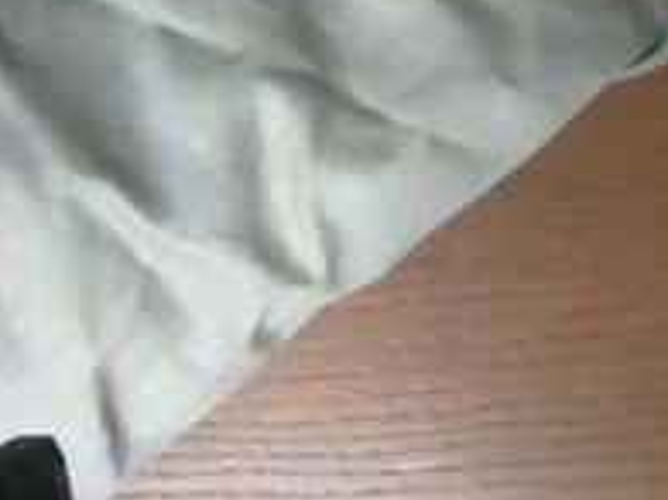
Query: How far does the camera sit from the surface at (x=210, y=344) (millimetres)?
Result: 291 mm
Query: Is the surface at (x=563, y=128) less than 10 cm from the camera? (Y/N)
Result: N
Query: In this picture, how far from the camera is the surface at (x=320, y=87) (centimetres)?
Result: 28.4 cm
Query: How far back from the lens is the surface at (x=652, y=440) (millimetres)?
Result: 275 mm
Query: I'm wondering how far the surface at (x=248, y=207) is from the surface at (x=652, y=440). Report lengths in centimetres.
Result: 11.6 cm
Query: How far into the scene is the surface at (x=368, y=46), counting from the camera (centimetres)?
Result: 28.1 cm
